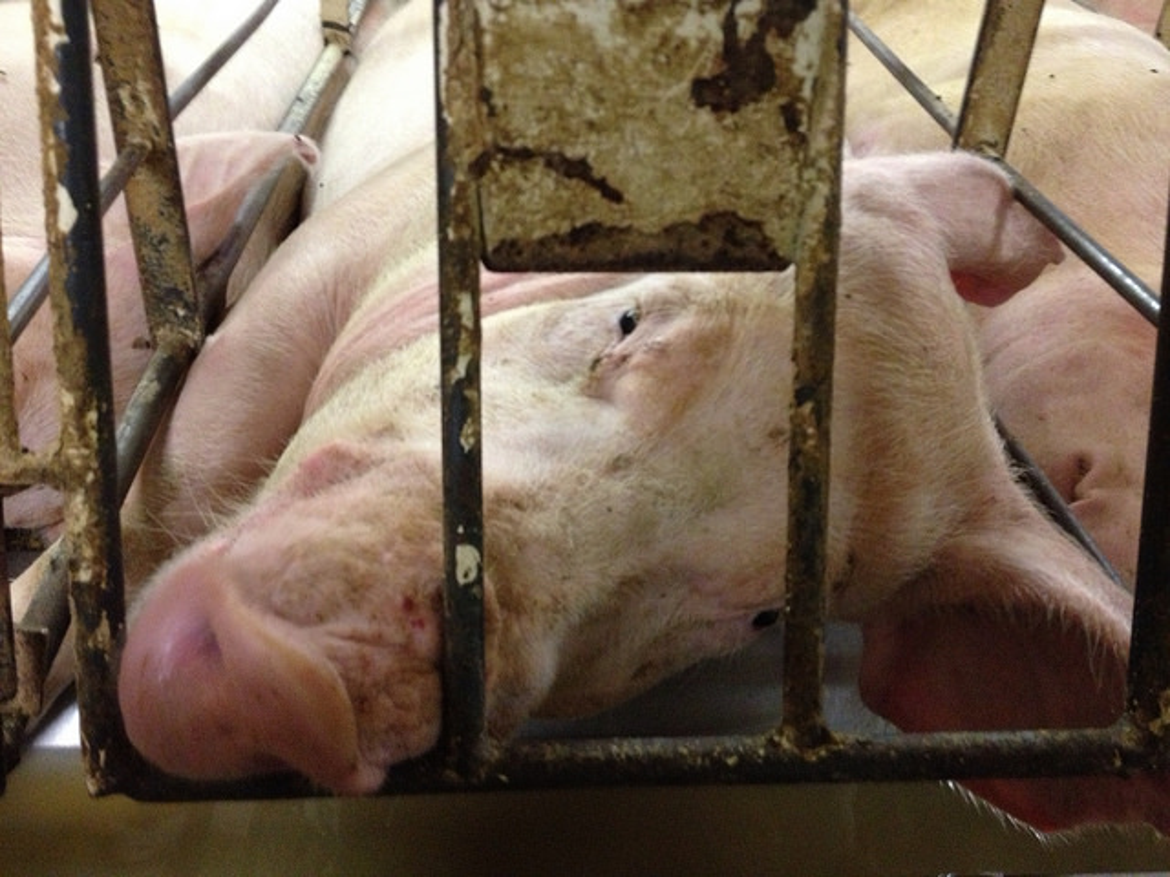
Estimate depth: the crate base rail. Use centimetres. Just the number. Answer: 98.0
